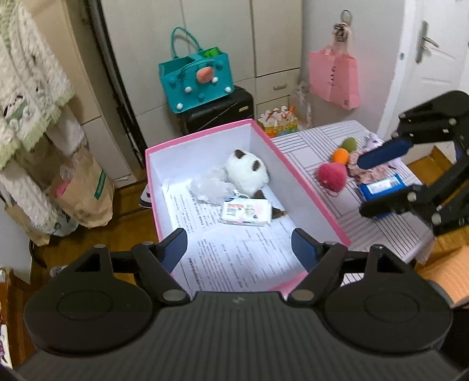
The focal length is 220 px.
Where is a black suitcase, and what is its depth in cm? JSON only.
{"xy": [217, 110], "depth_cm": 89.9}
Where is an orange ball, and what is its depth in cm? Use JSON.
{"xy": [340, 155], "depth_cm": 41.8}
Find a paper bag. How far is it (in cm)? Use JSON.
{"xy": [85, 190], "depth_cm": 81.3}
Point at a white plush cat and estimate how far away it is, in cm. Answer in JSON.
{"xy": [246, 173], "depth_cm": 36.6}
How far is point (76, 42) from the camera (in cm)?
63.2
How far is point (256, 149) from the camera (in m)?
0.404
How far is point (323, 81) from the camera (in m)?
0.983
